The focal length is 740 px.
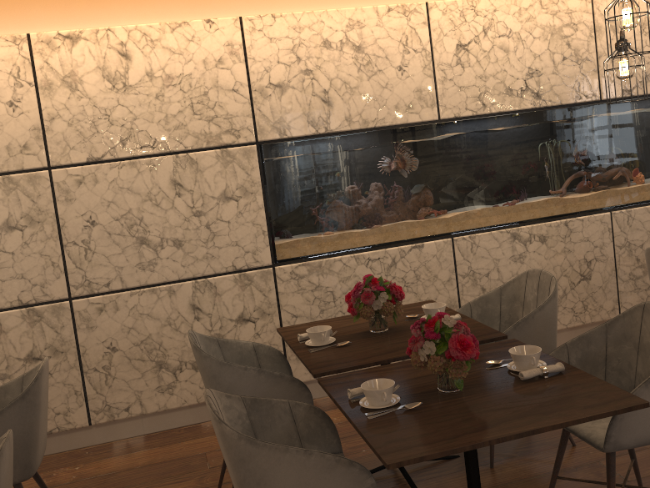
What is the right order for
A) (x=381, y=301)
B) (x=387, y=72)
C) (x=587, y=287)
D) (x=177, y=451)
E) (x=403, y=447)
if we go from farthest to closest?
1. (x=587, y=287)
2. (x=387, y=72)
3. (x=177, y=451)
4. (x=381, y=301)
5. (x=403, y=447)

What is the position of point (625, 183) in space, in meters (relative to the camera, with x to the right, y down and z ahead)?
(2.19, -0.44, 5.32)

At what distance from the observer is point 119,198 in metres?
4.48

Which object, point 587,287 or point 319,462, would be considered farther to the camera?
point 587,287

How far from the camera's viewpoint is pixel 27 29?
428 centimetres

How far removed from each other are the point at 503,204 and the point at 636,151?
3.67ft

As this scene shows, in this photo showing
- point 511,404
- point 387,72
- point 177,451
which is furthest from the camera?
point 387,72

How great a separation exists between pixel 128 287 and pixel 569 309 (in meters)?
3.05

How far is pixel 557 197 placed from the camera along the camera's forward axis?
17.1ft

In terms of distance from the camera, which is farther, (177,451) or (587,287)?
(587,287)

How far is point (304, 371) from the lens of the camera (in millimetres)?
4869

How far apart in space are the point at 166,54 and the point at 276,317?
1779 millimetres

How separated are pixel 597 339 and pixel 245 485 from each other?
1.63 metres

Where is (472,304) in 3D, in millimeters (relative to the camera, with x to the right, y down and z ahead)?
(809, 333, 4067)

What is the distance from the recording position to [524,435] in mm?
2288

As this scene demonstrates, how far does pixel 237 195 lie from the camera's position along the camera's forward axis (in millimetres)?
4645

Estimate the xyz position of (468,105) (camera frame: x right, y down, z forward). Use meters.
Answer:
(0.98, -0.94, 4.95)

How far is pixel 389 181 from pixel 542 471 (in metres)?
2.11

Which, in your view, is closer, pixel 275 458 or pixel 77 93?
pixel 275 458

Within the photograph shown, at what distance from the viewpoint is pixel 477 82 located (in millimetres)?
4948

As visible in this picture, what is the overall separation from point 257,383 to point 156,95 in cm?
204

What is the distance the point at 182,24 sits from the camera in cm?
445

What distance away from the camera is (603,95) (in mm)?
5188
